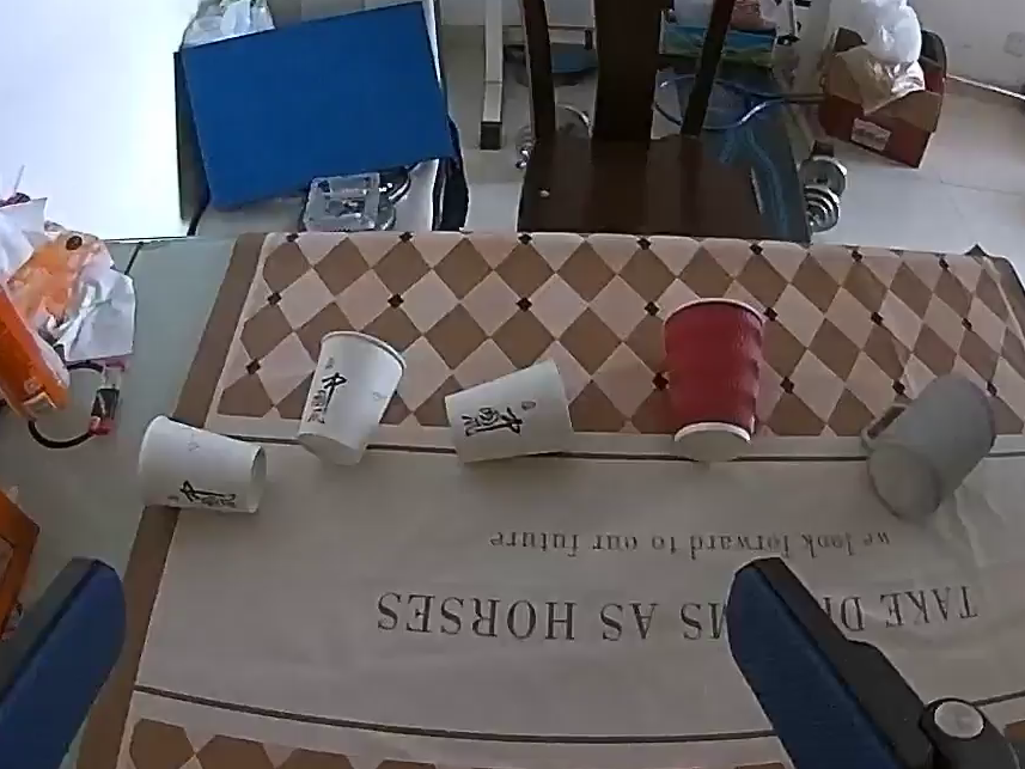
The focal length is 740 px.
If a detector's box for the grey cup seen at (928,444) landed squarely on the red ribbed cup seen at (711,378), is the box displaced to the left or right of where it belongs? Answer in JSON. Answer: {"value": "left"}
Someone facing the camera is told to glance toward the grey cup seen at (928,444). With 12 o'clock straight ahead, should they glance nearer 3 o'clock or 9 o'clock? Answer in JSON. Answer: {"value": "9 o'clock"}
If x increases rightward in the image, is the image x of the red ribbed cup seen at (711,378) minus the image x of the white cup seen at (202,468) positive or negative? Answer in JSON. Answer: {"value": "positive"}
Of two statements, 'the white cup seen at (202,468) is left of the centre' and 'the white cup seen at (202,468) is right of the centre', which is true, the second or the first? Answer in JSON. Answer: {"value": "the first"}
